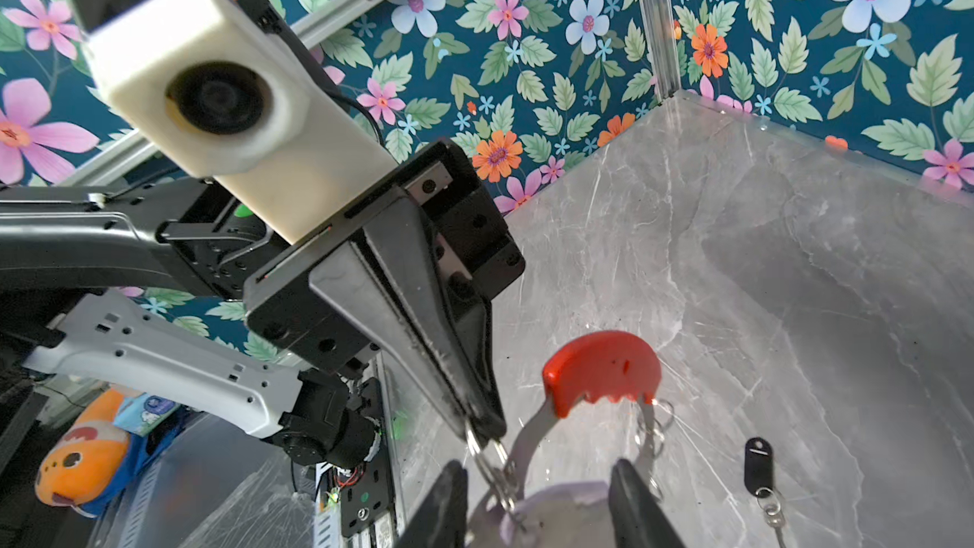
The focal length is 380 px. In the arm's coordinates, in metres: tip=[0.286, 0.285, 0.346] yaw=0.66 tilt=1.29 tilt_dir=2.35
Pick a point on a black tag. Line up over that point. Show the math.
Black tag: at (759, 476)
Where the gripper would land: (547, 492)
Error right in the picture: about 0.089 m
Error up in the picture: about 0.083 m
Picture right, in the arm's axes = (cos(yaw), sin(yaw)) = (cos(0.66), sin(0.66)) = (0.790, 0.613)
Picture up, in the arm's axes = (-sin(yaw), cos(yaw)) = (-0.613, 0.790)
Move = error right * picture right + error up * picture up = 0.089 * (0.790, 0.613) + 0.083 * (-0.613, 0.790) = (0.019, 0.120) m
Goal = tip + move = (0.286, 0.285) + (0.019, 0.120) = (0.305, 0.405) m
Distance to move = sqrt(0.019^2 + 0.120^2) = 0.121 m
Lined up before moving (within 0.02 m)? 0.121 >= 0.02, so no
